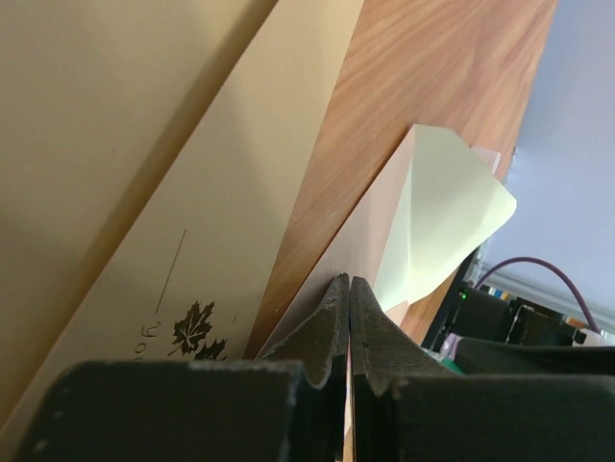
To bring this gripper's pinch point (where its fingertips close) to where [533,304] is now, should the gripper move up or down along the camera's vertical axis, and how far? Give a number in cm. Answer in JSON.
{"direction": "down", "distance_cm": 6.4}

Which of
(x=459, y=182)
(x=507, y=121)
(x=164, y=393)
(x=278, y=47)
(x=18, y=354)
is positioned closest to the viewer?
(x=164, y=393)

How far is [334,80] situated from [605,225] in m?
0.737

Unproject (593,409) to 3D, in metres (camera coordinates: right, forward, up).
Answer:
(0.022, 0.030, -0.014)

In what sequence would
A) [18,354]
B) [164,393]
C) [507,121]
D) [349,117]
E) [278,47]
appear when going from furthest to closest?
[507,121] → [349,117] → [278,47] → [18,354] → [164,393]

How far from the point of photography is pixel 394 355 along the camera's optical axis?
78mm

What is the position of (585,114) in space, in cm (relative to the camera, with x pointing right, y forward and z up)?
(40.2, 55.8, 17.0)

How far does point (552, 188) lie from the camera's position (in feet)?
2.157

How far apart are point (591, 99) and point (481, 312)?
351 millimetres

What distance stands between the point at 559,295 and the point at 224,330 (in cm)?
81.8

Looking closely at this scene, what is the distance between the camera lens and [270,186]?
0.090 m

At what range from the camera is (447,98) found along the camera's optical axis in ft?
0.627

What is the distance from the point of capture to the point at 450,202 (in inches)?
7.72

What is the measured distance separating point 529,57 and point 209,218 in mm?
436

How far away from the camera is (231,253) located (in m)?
0.087

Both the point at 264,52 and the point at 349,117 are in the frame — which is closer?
the point at 264,52

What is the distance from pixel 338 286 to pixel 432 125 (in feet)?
0.333

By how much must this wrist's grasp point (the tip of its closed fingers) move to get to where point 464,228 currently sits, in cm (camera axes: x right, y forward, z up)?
(6.8, 6.3, 2.0)

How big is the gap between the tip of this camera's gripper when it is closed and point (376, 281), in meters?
0.046

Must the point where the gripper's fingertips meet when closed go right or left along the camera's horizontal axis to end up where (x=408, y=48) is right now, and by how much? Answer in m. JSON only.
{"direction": "right", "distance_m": 0.018}

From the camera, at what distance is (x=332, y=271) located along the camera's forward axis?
0.468 feet

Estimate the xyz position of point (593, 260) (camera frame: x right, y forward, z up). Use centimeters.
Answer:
(51.8, 69.6, -5.3)

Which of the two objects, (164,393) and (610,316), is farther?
(610,316)

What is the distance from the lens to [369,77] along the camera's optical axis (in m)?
0.116

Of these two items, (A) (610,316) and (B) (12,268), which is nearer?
(B) (12,268)

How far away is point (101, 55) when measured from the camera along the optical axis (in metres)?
0.052
